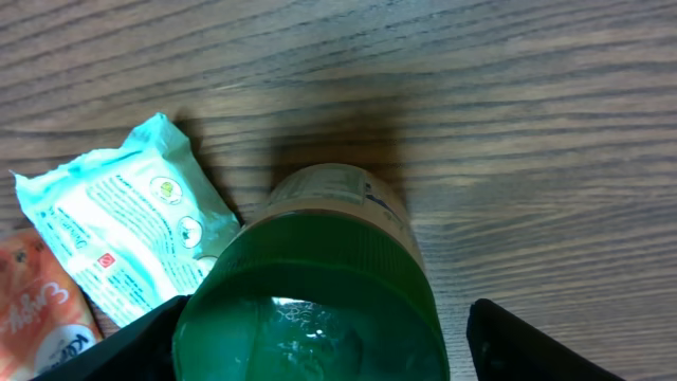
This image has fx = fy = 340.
If a cord tied at the lens exactly reached the teal packet at (132, 218), would it be too short for the green-lidded round jar?
Answer:
No.
If the green-lidded round jar drifted to the left in the image, would it gain clearance from the teal packet at (132, 218)?
Answer:
No.
If air were blown at the teal packet at (132, 218) from the photo's middle outward, which way would the teal packet at (132, 218) be pushed, left or right?
Answer:
Left.
A scan reads the image's pixels row by row starting from the top. Which does it reach first, the teal packet at (132, 218) or the green-lidded round jar?
Answer:
The teal packet.
